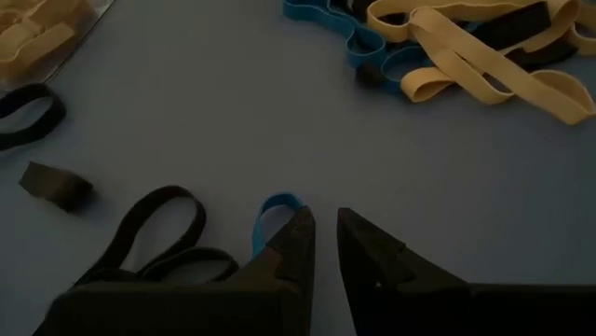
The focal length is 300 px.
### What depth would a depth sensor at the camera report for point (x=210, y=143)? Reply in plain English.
From where the picture was taken, point (x=210, y=143) is about 0.247 metres away.

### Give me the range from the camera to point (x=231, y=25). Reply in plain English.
Along the camera's viewing axis, point (x=231, y=25) is 0.329 metres out.

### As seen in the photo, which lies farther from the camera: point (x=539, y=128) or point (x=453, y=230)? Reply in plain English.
Given point (x=539, y=128) and point (x=453, y=230), the farther one from the lens is point (x=539, y=128).

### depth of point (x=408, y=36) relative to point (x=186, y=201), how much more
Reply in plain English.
Seen from the camera, point (x=408, y=36) lies further off than point (x=186, y=201) by about 0.039 metres.

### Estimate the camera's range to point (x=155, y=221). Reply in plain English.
The camera is separated from point (x=155, y=221) by 0.214 metres.

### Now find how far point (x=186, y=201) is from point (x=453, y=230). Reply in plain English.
The vector from point (x=453, y=230) to point (x=186, y=201) has a length of 0.183 metres.

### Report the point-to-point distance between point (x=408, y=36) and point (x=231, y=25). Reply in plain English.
The segment joining point (x=408, y=36) and point (x=231, y=25) has a length of 0.188 metres.

